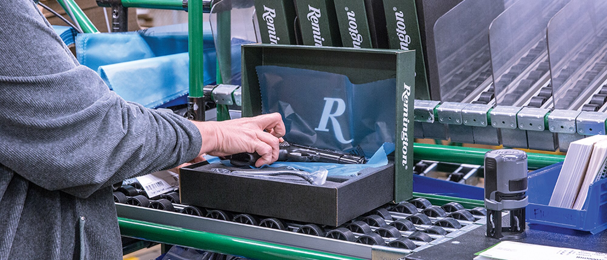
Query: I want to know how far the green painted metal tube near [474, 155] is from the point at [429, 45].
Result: Somewhere around 0.7 feet.
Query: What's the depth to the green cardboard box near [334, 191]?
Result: 5.1 feet, roughly.
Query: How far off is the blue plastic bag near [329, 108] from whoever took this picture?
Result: About 5.9 feet from the camera.
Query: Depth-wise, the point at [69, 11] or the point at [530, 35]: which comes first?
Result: The point at [530, 35].
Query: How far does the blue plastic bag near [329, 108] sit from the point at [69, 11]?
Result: Looks like 3.2 feet.
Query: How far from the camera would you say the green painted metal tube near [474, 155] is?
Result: Depth: 6.2 feet.
